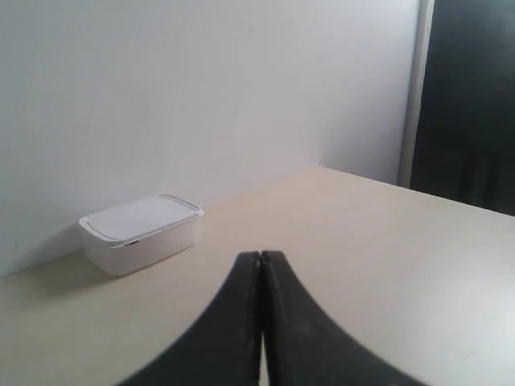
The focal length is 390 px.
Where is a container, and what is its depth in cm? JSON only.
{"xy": [141, 232], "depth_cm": 62.3}
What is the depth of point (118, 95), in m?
0.663
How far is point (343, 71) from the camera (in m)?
1.116
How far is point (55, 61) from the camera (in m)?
0.580
